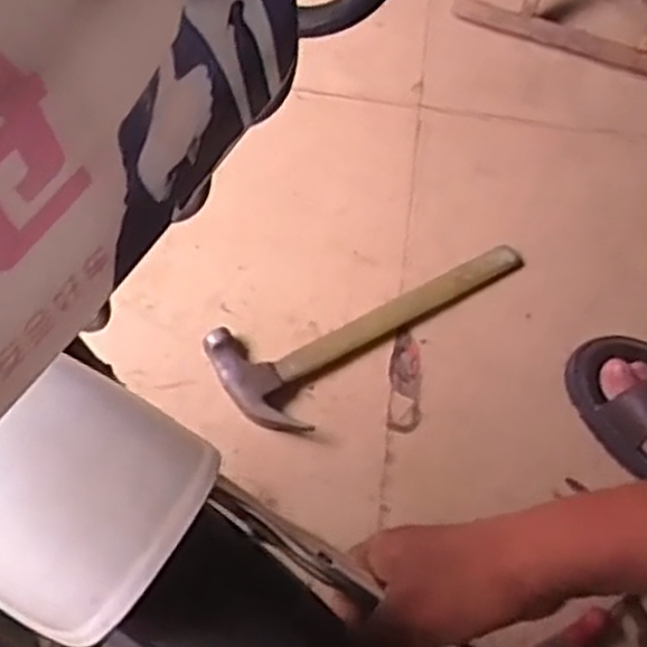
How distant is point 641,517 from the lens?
0.450m

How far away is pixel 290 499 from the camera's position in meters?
0.796

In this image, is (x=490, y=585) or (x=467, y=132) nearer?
(x=490, y=585)

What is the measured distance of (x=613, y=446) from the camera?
821 mm

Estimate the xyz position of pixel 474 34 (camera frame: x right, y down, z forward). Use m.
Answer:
(0.184, -0.353, 1.018)

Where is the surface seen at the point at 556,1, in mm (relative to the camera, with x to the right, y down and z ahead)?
(310, -427, 1105)

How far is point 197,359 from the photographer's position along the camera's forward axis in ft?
2.720

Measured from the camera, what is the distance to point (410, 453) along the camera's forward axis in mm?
829

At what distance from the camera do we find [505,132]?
0.980m

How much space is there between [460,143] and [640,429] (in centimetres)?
37.0

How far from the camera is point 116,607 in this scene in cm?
33.1

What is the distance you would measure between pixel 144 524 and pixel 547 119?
0.791m

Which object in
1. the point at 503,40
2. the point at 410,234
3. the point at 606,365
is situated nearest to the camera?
the point at 606,365

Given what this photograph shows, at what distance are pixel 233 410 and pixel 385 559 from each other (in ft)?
1.132

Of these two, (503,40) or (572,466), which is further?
(503,40)

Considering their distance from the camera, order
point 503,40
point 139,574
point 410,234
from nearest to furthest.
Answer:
point 139,574
point 410,234
point 503,40

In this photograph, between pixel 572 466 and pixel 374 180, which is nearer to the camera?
pixel 572 466

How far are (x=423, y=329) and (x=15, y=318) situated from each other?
77.3 centimetres

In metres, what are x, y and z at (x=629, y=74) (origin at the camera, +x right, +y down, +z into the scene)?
(0.364, -0.297, 1.001)

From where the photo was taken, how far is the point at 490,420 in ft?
2.803

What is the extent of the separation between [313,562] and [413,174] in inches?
21.41

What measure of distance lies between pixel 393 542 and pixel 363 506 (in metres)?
0.295

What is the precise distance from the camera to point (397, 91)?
0.992 meters
